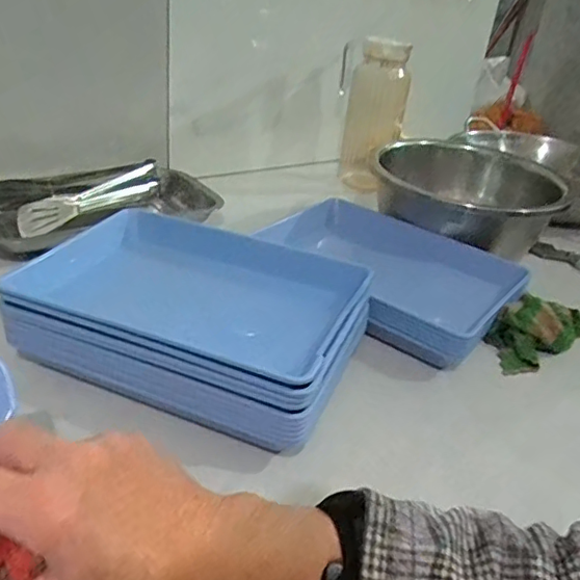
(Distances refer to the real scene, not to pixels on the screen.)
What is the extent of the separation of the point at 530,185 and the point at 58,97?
604 mm

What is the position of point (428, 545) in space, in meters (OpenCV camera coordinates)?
(0.065, 0.120, 0.278)

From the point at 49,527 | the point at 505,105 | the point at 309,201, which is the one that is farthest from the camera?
the point at 505,105

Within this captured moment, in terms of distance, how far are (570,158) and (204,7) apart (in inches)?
20.68

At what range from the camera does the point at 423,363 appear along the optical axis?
1.884 feet

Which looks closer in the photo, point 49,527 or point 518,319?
point 49,527

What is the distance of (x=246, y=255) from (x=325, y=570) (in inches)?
13.56

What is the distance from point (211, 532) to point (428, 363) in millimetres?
344

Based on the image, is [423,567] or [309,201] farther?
[309,201]

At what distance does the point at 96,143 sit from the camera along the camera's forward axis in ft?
2.631

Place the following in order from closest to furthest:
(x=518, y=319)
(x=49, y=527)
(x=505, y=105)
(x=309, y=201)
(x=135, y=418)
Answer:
1. (x=49, y=527)
2. (x=135, y=418)
3. (x=518, y=319)
4. (x=309, y=201)
5. (x=505, y=105)

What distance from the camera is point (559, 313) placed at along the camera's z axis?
57.1 centimetres

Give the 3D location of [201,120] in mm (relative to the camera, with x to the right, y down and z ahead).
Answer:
(-133, -254, 889)

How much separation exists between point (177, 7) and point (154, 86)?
108 mm

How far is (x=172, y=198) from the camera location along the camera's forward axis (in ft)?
2.727

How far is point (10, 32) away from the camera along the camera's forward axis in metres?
0.718

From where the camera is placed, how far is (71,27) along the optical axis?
752 mm

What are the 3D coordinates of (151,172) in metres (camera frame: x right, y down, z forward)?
(-0.194, -0.165, 0.830)

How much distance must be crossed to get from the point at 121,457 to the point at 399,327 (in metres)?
0.335

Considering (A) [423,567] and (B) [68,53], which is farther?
(B) [68,53]

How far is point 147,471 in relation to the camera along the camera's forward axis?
28.3 cm

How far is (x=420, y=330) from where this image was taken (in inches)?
21.64

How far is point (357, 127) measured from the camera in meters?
0.888
